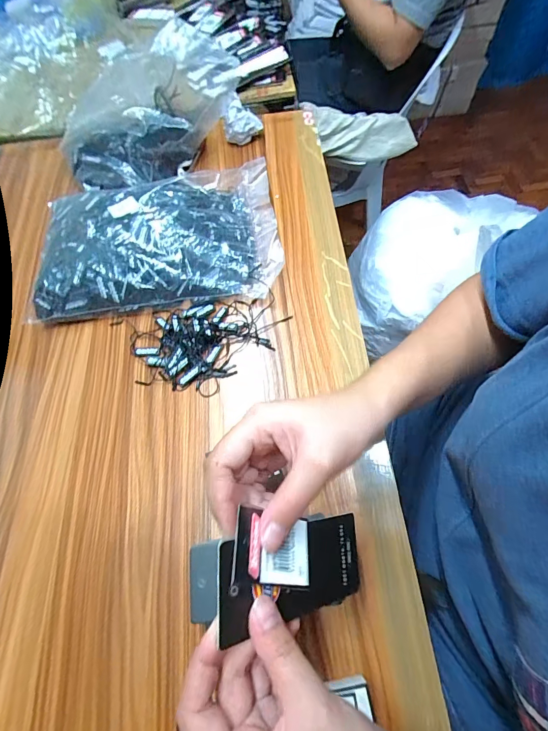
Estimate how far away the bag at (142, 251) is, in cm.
40.7
